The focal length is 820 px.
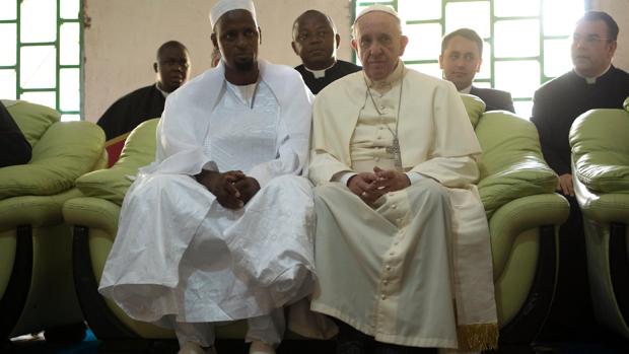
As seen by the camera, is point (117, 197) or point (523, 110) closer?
point (117, 197)

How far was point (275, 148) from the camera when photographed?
4133mm

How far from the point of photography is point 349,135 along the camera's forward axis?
4023 mm

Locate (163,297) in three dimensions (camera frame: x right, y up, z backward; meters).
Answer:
(-0.63, -0.51, -3.44)

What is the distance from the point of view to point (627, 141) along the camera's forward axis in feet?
13.8

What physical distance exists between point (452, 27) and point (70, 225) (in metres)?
5.44

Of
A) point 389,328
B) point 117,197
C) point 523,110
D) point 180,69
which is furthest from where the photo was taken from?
point 523,110

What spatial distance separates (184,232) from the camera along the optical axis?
349 cm

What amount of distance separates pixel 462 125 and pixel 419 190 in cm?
68

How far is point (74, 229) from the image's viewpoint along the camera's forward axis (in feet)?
12.7

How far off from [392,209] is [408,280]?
1.02 ft

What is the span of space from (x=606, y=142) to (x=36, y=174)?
2875mm

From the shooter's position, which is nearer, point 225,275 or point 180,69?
point 225,275

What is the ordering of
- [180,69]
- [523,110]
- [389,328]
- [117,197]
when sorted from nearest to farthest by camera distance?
[389,328]
[117,197]
[180,69]
[523,110]

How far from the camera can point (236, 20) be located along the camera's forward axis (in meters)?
4.19

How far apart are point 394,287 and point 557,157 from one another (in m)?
2.16

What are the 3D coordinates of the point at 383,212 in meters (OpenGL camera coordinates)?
(0.29, -0.15, -3.46)

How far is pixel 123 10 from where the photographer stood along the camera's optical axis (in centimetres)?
877

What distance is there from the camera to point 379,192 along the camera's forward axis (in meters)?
3.57

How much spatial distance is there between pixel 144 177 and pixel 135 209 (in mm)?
313

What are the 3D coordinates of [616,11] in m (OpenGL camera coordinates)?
(2.92, 1.60, -7.91)

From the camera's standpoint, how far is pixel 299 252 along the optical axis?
3.28 m

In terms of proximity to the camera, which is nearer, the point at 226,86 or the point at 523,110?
the point at 226,86
